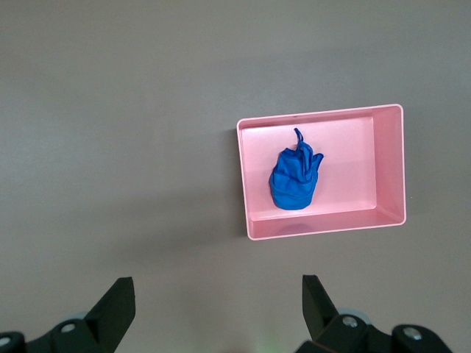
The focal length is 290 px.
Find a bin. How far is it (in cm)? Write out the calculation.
Position in the image: (321, 115)
Endpoints: (242, 180), (404, 164)
Span in pixels = √((404 − 242)² + (180 − 164)²) = 163 px
Physical span ≈ 33.1 cm
Distance from the camera = focal length × physical span ÷ span in pixels = 290 × 33.1 ÷ 163 = 58.9 cm
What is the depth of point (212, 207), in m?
0.660
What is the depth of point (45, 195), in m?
0.653
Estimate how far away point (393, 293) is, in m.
0.690
